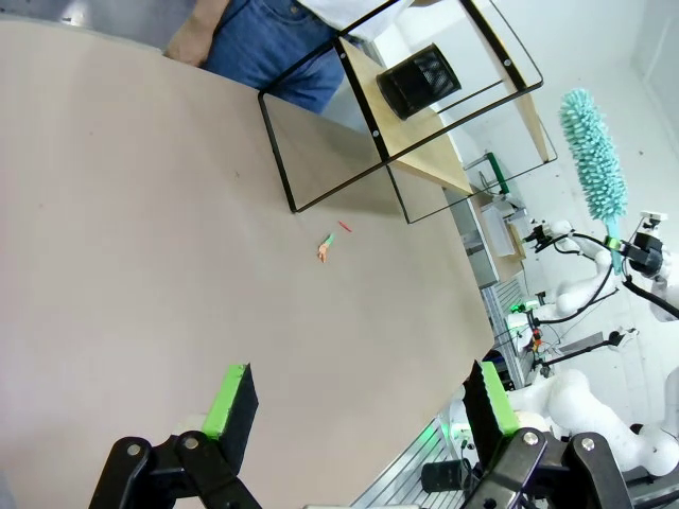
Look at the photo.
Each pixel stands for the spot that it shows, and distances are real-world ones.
How far does the point at (56, 367) sit from the point at (246, 353)?
0.202 meters.

Guess how far the point at (56, 367) is from the lens.
0.228 meters.

Is the point at (340, 390) less than 0.76 meters out from the lens?
Yes.

quick q: the point at (246, 353) under 0.7 meters from the cam?
Yes.

Estimate how far the point at (427, 361) lies from the point at (340, 390) in the physical scene.
0.307 meters.

